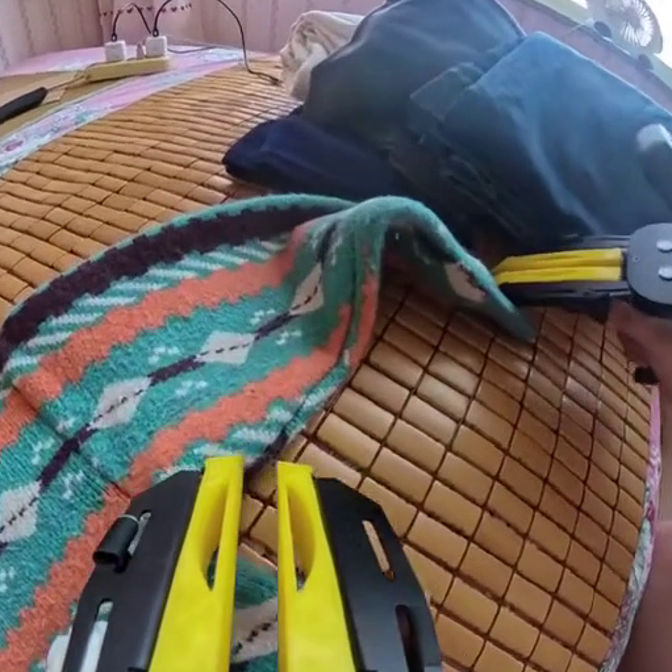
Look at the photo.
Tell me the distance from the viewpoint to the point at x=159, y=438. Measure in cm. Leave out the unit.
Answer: 17.2
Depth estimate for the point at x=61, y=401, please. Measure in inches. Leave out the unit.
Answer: 6.7
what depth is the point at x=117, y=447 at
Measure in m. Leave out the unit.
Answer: 0.163
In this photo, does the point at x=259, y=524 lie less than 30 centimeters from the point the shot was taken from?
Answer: yes
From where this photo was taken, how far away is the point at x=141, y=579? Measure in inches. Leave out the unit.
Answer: 2.3
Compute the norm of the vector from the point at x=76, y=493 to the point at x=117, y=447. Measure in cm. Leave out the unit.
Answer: 3.3
